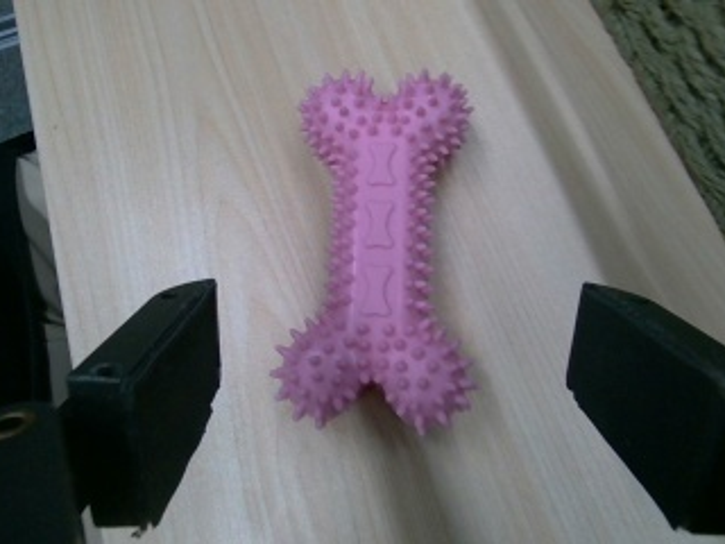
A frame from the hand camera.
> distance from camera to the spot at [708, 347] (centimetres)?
7.2 cm.
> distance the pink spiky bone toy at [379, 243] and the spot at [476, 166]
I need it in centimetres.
6.1 cm.
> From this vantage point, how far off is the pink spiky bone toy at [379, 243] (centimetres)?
14.7 cm.
